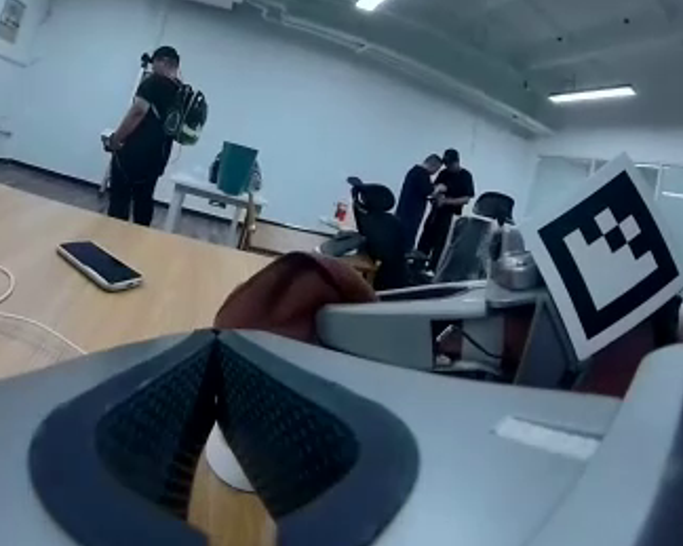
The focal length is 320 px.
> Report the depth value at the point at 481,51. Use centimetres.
435.5 cm from the camera.
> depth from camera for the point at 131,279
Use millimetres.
I'd estimate 418 mm.
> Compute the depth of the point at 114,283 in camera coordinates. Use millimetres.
Around 386 mm.
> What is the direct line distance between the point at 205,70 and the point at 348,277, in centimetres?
About 418.6 cm.
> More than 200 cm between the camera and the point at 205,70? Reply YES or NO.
YES.
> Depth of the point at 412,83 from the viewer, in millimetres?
4363 mm, roughly.
